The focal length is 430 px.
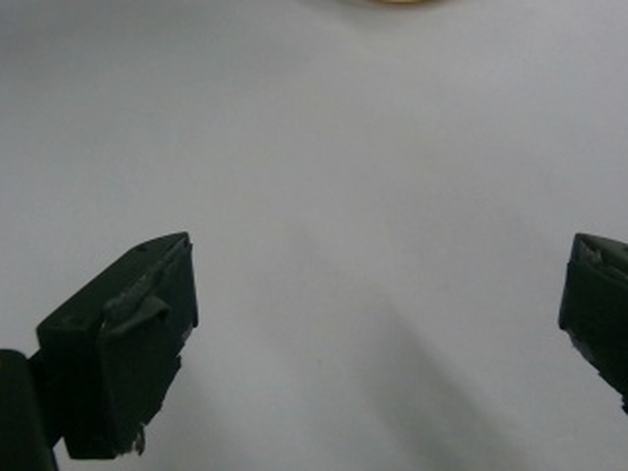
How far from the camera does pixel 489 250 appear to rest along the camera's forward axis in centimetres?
16.6

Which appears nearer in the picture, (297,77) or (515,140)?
(515,140)

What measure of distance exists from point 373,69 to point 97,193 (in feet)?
0.507

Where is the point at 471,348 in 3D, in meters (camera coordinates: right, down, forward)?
(0.055, 0.040, 0.146)

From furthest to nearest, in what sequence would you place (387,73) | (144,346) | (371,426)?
(387,73), (371,426), (144,346)

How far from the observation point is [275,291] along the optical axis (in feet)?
0.549

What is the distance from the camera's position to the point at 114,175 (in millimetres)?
210

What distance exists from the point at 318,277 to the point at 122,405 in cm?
10.6

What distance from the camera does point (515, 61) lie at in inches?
8.79

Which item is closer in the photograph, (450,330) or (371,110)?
(450,330)

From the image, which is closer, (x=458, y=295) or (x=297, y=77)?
(x=458, y=295)

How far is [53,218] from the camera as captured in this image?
200mm

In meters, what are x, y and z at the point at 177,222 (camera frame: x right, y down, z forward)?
(-0.060, -0.006, 0.191)

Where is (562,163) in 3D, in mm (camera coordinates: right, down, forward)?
(111, -32, 184)

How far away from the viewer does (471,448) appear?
130mm

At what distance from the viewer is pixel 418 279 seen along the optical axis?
6.41 inches

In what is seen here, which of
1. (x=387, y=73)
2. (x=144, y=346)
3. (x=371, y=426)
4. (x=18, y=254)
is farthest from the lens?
(x=387, y=73)

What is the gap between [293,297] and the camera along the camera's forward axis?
0.165m

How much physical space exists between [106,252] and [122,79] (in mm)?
118

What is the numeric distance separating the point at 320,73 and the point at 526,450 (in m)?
0.199

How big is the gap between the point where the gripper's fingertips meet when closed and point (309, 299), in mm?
58

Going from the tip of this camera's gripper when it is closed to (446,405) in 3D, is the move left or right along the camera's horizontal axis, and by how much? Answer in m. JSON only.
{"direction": "right", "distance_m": 0.029}

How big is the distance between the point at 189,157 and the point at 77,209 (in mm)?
55

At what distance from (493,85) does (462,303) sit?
12.5 centimetres

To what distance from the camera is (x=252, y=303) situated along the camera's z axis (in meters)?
0.166

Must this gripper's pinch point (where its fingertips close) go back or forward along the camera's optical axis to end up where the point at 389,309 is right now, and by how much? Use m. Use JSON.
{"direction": "forward", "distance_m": 0.046}

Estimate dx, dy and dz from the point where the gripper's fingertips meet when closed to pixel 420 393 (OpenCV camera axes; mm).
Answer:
(21, 46, 29)
